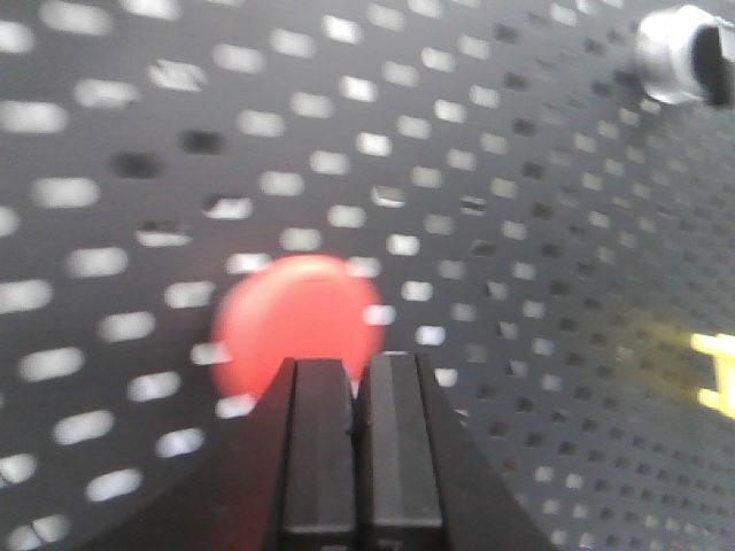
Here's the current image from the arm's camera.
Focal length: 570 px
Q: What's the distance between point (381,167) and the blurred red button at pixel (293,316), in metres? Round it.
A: About 0.06m.
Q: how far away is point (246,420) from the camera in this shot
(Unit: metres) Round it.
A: About 0.09m.
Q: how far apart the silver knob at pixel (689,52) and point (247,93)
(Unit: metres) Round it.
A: About 0.18m.
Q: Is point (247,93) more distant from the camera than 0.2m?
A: Nope.
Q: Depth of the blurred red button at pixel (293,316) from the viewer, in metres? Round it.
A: About 0.13m.
